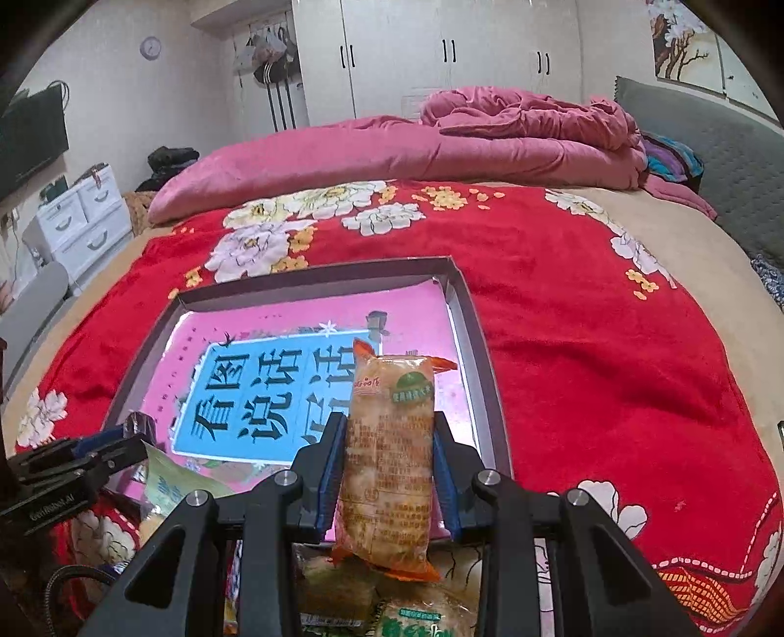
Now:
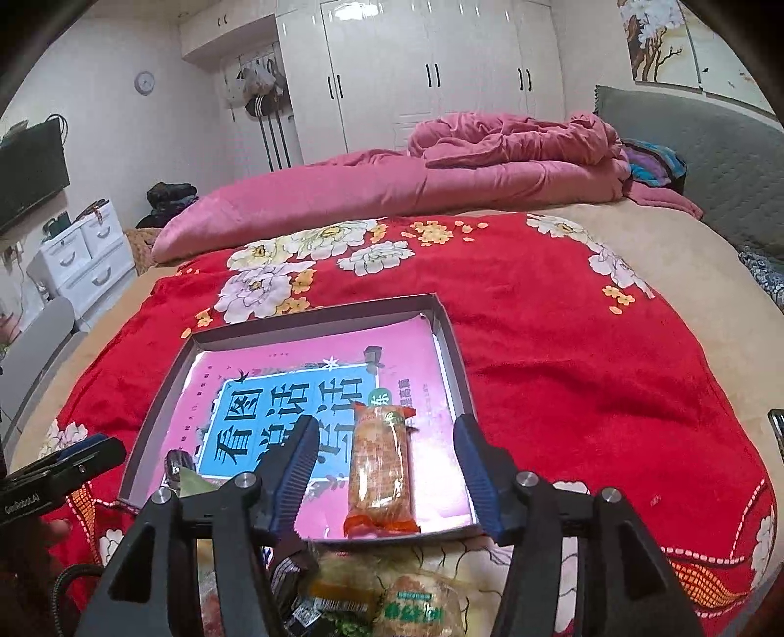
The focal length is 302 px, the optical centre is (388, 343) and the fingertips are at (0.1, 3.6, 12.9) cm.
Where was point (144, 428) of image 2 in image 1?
[119, 395]
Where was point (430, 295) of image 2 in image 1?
[445, 258]
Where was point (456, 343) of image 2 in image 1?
[475, 313]
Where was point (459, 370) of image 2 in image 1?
[478, 343]
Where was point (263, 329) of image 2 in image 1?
[255, 288]
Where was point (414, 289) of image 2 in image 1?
[425, 252]
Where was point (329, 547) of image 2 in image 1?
[317, 550]
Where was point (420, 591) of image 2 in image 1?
[427, 609]
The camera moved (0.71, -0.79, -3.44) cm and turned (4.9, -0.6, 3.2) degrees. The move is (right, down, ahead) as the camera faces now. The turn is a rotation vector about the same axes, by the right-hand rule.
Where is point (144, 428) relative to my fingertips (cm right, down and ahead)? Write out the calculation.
Match in image 1: (119, 395)
Lens distortion: too large to triangulate
Depth: about 21.7 cm
Right of the camera: about -24.2 cm
Down from the camera: about 8.4 cm
Offset = (right, down, depth) - fingertips = (-24.2, 8.4, 21.7) - (0.1, 3.6, 12.9) = (-24.3, 4.8, 8.8) cm
Between the fingers? no
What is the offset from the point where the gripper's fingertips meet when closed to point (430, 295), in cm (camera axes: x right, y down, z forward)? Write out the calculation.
Match in image 1: (445, 258)
Lens distortion: small
Corrected for the turn = (445, 258) rotated by (-4.9, 0.6, -3.2) degrees = (443, 282)
Parallax in x = 443 - 430 = 13 px
Pixels from centre = 443 - 388 = 55 px
Depth = (focal length * move right - pixels from centre * move ahead) / parallax = (302 * 0.71 - 55 * (-3.44)) / 13 = (214.42 - (-189.2)) / 13 = 403.62 / 13 = 31.0 cm
Right of the camera = (x - centre x) * depth / focal length = (430 - 388) * 31.0 / 302 = 4.3 cm
Down from the camera = (y - centre y) * depth / focal length = (295 - 343) * 31.0 / 302 = -4.9 cm
Offset = (right, down, depth) - fingertips = (4.3, -4.9, 31.0) - (0.1, 3.6, 12.9) = (4.2, -8.5, 18.1) cm
Between the fingers? no
